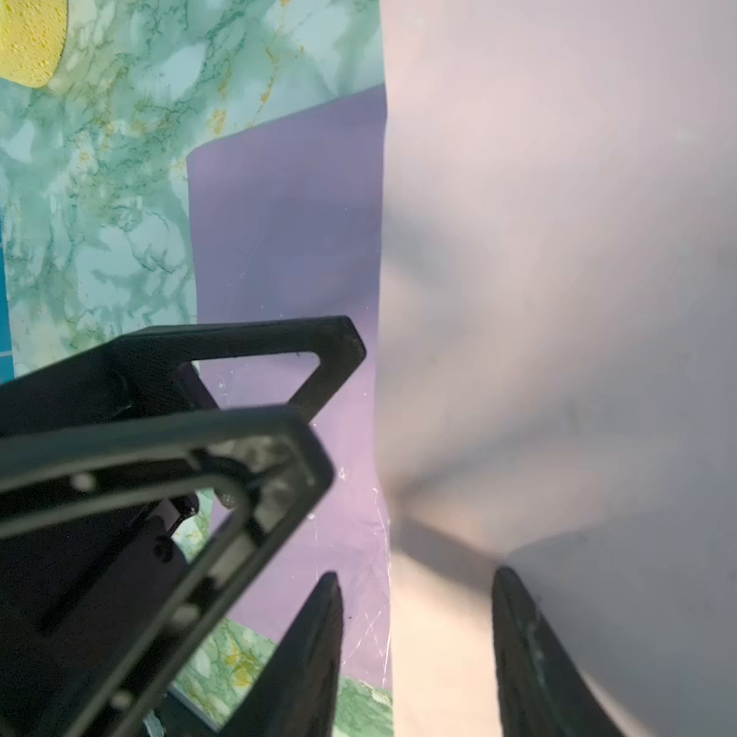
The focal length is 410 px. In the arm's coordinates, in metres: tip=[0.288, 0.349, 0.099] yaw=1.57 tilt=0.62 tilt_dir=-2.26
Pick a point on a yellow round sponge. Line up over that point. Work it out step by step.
Yellow round sponge: at (8, 34)
Spot straight below the gripper: (512, 472)
Error right in the image ~ -0.328 m
Error up in the image ~ 0.235 m
Image right, in the arm's axes = (cos(yaw), sin(yaw)) = (cos(1.57), sin(1.57)) = (0.001, 1.000)
Image up, in the arm's axes = (-sin(yaw), cos(yaw)) = (-1.000, 0.001)
Move = error right * image right + error up * image up = -0.328 * (0.001, 1.000) + 0.235 * (-1.000, 0.001) = (-0.235, -0.328) m
Goal = tip + move = (0.288, 0.349) + (-0.235, -0.328) = (0.053, 0.021) m
Distance to move = sqrt((-0.235)**2 + (-0.328)**2) = 0.403 m
Lined up before moving (within 0.02 m)? 0.403 >= 0.02, so no
